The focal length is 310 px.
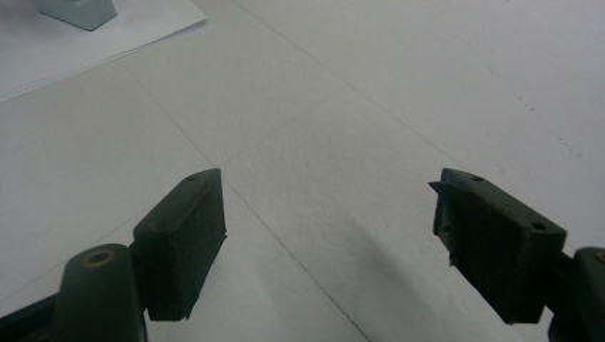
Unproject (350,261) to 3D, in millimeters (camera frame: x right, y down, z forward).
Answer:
(19, 37, 124)

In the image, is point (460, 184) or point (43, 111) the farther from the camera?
point (43, 111)

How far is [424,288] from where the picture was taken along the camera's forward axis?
4.75 inches

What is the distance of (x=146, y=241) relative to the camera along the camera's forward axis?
0.07 meters

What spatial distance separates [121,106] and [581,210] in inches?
9.16

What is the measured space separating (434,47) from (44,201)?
0.23m

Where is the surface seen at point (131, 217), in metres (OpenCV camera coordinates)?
(-0.070, 0.019, 0.127)

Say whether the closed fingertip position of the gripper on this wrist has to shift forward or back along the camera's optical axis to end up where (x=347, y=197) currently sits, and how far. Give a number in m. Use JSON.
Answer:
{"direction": "forward", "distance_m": 0.028}

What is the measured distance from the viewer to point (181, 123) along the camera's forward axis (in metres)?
0.16

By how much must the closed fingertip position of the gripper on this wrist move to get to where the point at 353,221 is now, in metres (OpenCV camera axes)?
(0.013, 0.015, 0.022)

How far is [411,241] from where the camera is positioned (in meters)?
0.13

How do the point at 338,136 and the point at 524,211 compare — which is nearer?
the point at 524,211

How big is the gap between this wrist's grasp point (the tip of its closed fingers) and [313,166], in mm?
37

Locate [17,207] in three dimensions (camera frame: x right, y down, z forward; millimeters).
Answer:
(-116, 15, 126)

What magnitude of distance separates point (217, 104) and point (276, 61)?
1.90 inches

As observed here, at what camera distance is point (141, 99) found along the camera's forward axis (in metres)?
0.16

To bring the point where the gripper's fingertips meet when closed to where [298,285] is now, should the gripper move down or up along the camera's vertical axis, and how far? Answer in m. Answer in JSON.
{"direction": "down", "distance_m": 0.037}

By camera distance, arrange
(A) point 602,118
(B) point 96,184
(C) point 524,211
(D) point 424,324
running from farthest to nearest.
(A) point 602,118 → (B) point 96,184 → (D) point 424,324 → (C) point 524,211

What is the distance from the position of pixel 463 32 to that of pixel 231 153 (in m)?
0.19

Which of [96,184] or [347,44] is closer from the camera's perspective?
[96,184]

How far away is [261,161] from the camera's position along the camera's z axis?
0.15m

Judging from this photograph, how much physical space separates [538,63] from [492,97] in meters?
0.06

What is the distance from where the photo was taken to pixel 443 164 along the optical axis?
0.509 feet

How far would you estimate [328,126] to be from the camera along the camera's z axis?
0.16 metres

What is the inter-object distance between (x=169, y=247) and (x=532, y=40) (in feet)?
0.90

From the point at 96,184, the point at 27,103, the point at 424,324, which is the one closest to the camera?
the point at 424,324

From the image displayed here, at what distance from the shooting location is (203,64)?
181 millimetres
